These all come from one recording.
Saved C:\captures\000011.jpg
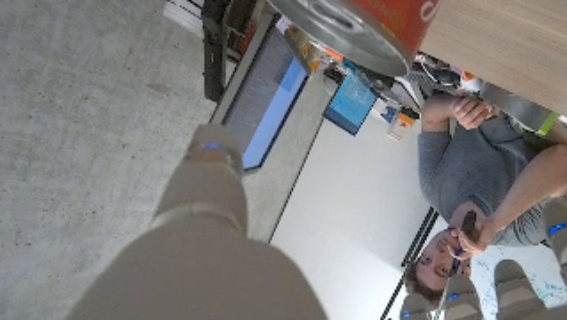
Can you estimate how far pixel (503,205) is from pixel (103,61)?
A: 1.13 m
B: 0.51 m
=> A: 1.13 m
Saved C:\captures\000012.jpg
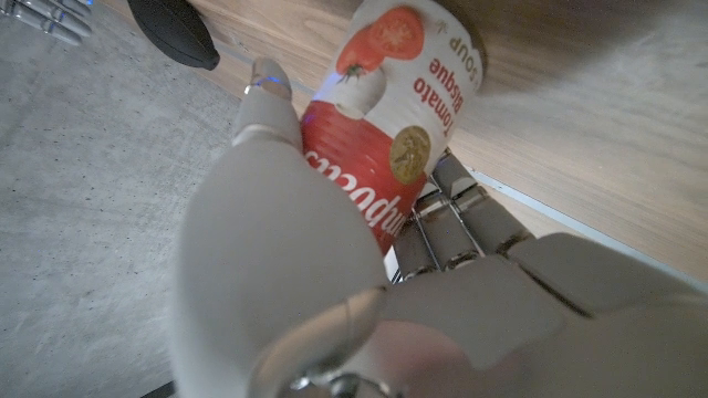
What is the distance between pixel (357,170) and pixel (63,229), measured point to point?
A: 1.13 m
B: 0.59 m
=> A: 1.13 m
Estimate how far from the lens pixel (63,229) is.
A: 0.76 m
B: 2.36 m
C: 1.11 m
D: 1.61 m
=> A: 0.76 m
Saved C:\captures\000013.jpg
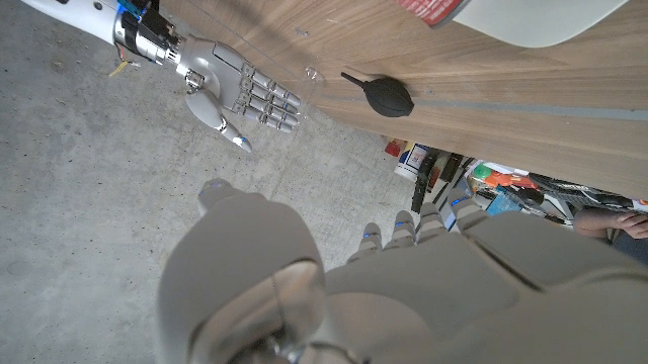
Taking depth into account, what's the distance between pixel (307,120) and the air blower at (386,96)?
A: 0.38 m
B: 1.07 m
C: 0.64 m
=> C: 0.64 m
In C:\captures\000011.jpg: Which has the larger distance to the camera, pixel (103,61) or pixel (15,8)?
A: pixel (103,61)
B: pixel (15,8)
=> A: pixel (103,61)
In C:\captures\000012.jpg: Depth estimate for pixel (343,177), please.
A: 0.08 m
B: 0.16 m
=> A: 0.08 m
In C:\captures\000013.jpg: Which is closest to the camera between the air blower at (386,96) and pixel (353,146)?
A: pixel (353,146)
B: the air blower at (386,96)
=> B: the air blower at (386,96)
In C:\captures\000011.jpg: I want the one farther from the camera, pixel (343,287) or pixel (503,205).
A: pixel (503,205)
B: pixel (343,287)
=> B: pixel (343,287)
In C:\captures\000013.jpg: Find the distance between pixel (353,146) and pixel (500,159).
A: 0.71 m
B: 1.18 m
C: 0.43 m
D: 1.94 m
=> A: 0.71 m
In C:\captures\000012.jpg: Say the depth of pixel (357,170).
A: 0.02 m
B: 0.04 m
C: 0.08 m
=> C: 0.08 m
